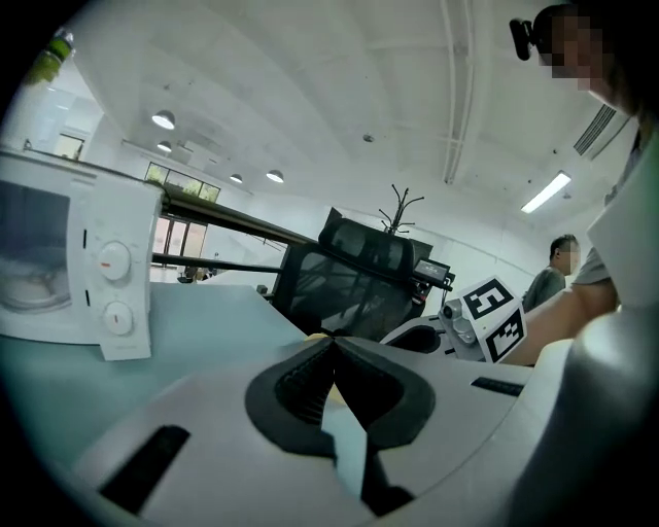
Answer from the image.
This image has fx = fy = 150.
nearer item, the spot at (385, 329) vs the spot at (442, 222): The spot at (385, 329)
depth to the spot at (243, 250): 5.49 m
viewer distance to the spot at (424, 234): 3.55 m
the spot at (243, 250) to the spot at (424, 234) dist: 6.03 m
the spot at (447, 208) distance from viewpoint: 3.08 m
